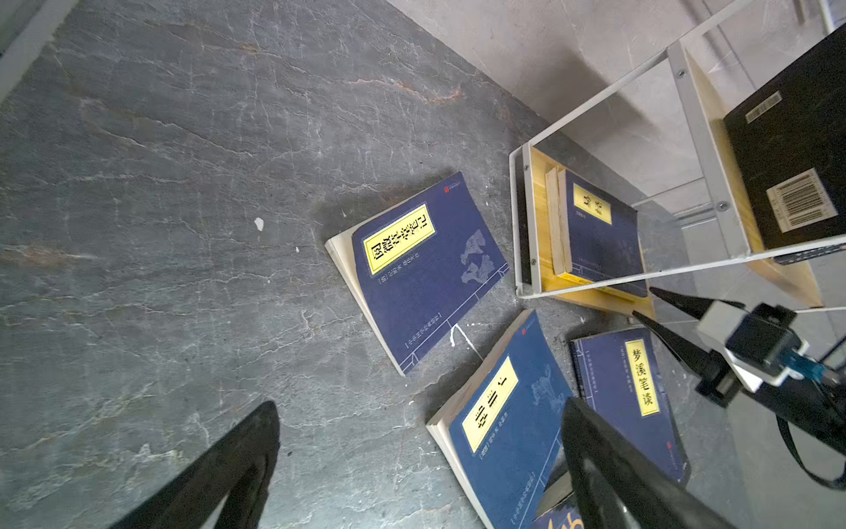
1. From this photo, how wide is the blue book located at (418, 261)? (Unit: cm)
Around 12.7 centimetres across.
2. Which one is closer to the lens, the yellow title label located at (410, 230) or the label book located at (595, 241), in this image?
The yellow title label is closer to the camera.
